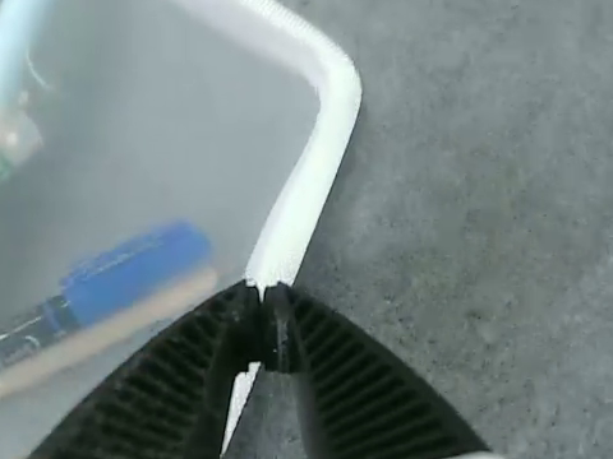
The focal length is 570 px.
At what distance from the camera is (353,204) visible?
0.185 metres

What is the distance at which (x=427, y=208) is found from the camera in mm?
189

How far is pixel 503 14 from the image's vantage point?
22.2 cm

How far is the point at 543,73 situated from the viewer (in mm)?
216

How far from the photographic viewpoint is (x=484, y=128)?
0.665 ft

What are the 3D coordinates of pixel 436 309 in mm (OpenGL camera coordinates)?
(41, -25, -180)

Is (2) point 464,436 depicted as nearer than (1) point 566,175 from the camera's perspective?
Yes

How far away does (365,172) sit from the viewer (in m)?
0.189

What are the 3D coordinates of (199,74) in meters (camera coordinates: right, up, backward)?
(-0.033, 0.049, -0.182)

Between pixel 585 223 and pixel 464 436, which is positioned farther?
pixel 585 223

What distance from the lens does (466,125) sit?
201 mm

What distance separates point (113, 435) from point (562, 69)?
0.207 metres

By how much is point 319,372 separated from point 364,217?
0.098m

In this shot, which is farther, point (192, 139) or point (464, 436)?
point (192, 139)

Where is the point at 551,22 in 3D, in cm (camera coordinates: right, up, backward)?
(9.7, 8.2, -22.6)

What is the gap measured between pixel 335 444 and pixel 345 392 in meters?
0.010

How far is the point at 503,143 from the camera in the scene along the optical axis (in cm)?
20.3

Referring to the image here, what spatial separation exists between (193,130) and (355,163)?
2.09 inches

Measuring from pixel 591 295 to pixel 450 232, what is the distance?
5.3cm

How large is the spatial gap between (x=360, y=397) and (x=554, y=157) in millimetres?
153

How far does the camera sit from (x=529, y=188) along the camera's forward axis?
199mm
